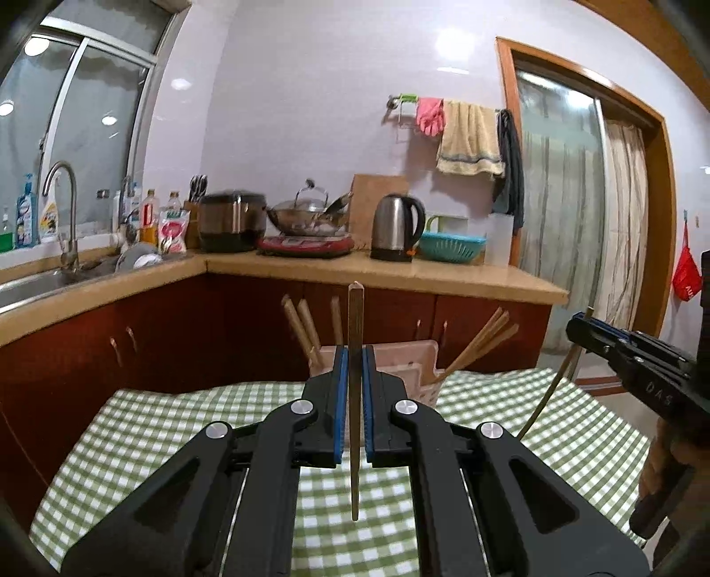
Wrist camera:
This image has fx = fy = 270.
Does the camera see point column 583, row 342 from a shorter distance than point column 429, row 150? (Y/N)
Y
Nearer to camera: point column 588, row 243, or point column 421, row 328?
point column 421, row 328
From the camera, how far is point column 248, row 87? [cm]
118.6 cm
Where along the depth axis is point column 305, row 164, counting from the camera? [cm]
123.4 cm
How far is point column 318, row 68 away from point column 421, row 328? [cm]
138.4 cm
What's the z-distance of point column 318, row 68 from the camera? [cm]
110.6 cm
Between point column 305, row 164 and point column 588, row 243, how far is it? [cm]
175.0 cm
